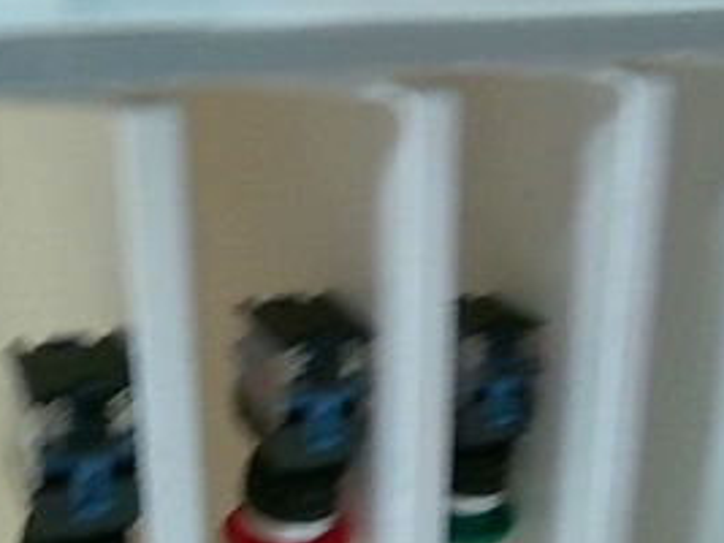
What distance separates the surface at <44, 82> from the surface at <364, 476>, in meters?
approximately 0.155 meters

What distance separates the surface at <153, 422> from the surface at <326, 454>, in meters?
approximately 0.077 meters

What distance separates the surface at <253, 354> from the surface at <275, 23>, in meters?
approximately 0.117 meters

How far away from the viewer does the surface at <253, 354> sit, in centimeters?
approximately 30.4 centimeters

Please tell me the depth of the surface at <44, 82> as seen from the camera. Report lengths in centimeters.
approximately 19.6 centimeters

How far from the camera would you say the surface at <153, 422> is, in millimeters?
approximately 235 millimeters

